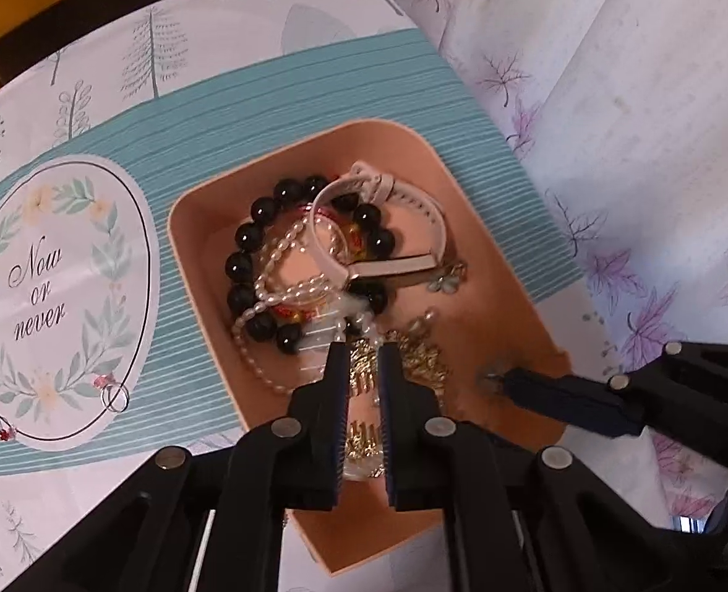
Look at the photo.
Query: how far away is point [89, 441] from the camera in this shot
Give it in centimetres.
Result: It's about 16.8 cm away.
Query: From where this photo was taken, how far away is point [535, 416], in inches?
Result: Approximately 6.5 in.
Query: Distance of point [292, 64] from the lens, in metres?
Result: It's 0.237 m away.
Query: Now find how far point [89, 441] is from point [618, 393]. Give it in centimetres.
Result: Close to 25.9 cm.
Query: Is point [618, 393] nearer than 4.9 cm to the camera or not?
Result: Nope
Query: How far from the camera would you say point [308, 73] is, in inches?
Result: About 9.3 in from the camera.
